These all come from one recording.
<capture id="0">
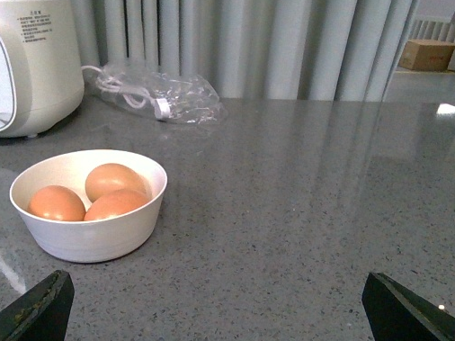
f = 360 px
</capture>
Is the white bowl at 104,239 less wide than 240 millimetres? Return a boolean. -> true
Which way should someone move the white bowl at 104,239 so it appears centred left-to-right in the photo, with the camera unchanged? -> right
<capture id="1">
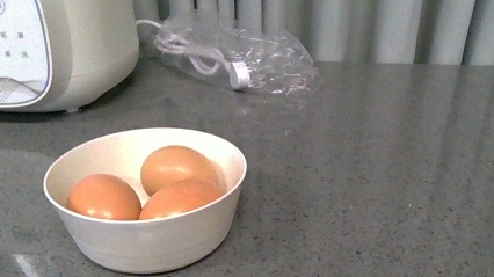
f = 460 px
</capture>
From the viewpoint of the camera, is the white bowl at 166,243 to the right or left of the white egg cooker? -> right
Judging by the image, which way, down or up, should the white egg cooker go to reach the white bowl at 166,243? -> down
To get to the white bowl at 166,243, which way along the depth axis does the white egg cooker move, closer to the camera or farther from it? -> closer
